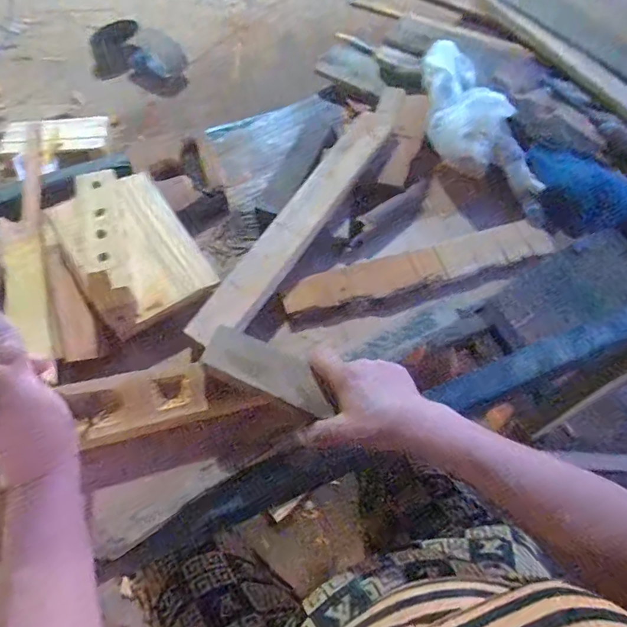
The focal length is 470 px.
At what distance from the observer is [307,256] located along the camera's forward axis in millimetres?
539

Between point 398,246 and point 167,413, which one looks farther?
point 398,246

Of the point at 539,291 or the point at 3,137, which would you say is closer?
the point at 539,291

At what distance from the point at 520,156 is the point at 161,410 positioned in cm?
53.0

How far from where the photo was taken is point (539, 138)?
65.9 cm

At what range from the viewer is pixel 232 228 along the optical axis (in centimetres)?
58.8

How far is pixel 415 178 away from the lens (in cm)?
61.5

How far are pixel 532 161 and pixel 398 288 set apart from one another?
1.064ft

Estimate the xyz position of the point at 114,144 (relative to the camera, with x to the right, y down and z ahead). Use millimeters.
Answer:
(-755, -641, 1769)

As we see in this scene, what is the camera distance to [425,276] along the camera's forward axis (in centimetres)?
54.1

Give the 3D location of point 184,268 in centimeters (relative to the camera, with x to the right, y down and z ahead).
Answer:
(-14.4, -5.0, 52.2)

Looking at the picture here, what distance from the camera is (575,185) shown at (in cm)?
61.4

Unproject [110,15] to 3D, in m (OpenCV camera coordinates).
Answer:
(-0.930, -1.362, 2.137)

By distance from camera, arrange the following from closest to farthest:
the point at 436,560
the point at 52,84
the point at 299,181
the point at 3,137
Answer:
the point at 436,560
the point at 299,181
the point at 3,137
the point at 52,84

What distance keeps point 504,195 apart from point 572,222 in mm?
118

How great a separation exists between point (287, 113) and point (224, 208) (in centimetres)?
20.3

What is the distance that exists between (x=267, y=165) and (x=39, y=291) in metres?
0.329

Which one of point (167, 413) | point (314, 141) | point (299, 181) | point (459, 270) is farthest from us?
point (314, 141)

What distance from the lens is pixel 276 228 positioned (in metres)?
0.547

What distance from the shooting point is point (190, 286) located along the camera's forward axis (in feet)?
1.682

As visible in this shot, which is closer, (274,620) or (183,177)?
(274,620)

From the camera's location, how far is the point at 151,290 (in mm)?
505

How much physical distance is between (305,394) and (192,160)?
0.377 metres
